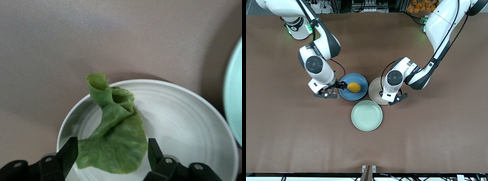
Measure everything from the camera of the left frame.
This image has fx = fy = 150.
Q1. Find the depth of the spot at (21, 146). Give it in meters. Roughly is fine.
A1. It's 0.21 m away.

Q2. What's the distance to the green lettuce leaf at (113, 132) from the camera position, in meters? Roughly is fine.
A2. The camera is 0.16 m from the green lettuce leaf at (113, 132).

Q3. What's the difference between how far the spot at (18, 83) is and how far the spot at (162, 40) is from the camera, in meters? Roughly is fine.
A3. About 0.03 m further away.

